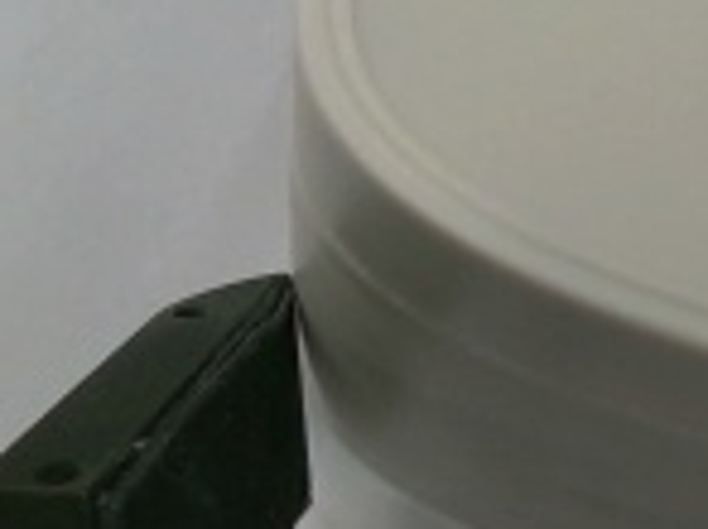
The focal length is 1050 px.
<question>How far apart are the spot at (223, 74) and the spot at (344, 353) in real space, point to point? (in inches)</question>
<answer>5.5</answer>
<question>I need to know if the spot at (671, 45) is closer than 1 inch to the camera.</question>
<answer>no</answer>
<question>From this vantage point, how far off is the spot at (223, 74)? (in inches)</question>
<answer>8.5</answer>
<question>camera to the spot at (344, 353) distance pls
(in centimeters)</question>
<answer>8.6</answer>
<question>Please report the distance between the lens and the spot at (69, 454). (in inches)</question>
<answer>3.0</answer>
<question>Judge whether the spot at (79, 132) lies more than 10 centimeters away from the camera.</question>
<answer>yes</answer>
